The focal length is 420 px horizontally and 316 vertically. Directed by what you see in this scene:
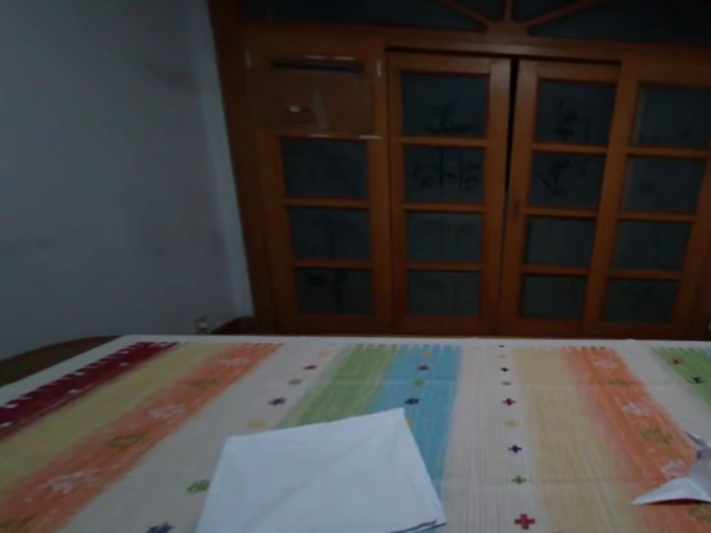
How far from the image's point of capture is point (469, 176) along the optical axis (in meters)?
2.119

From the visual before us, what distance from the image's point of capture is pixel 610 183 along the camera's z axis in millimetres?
1864

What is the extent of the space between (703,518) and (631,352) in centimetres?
45.6

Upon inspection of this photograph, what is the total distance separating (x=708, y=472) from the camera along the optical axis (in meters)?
0.355

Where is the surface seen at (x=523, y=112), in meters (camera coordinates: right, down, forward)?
(0.775, -0.994, 1.887)

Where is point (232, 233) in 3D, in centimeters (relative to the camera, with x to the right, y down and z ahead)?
(-58.3, -22.6, 258.0)

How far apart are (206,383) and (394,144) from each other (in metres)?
1.762

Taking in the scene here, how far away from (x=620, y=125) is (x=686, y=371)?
5.587ft

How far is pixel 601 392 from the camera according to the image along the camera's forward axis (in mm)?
599

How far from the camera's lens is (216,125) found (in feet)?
7.734

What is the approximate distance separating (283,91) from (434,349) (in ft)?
6.176

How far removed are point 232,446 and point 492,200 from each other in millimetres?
1883

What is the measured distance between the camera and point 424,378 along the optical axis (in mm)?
733

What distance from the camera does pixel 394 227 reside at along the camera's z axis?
7.736 ft

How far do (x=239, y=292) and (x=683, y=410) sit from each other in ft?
8.159

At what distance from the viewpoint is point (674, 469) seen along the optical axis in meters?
0.405

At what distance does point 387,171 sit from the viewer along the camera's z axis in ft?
7.331

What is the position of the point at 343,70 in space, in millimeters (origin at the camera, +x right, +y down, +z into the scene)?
(-35, -1168, 2043)
